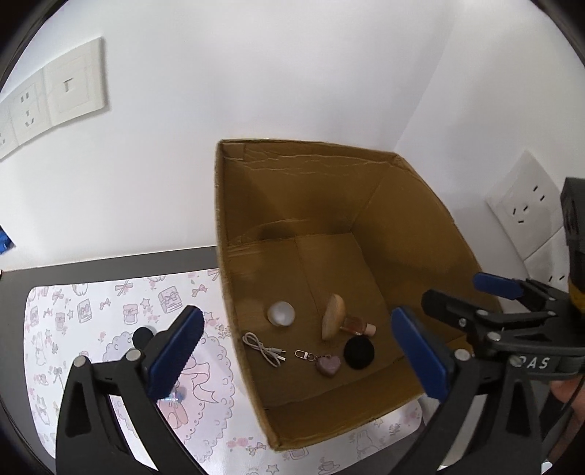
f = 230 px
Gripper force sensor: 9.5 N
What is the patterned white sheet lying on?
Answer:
A dark grey surface
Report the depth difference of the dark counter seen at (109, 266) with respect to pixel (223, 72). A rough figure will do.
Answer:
Around 145 mm.
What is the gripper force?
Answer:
The gripper force is 9.5 N.
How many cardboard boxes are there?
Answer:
There is one cardboard box.
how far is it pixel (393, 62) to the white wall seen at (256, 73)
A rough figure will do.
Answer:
Around 161 mm.
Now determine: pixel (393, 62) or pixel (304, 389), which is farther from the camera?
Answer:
Pixel (304, 389).
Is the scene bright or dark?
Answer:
Bright and evenly lit
